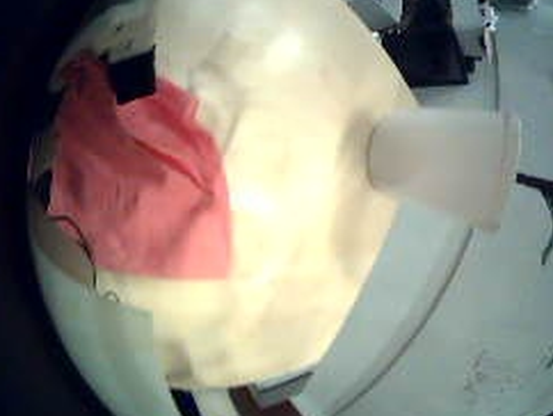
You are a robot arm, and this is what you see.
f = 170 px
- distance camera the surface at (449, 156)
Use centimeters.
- Approximately 12 centimeters.
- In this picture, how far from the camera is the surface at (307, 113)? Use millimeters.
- I'd estimate 183 millimeters.
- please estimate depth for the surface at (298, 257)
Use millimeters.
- Its depth is about 251 millimeters.
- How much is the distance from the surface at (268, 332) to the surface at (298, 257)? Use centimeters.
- Around 17 centimeters.
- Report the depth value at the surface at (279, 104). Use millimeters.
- 169 millimeters or so.
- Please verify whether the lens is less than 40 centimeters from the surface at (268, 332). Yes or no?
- yes
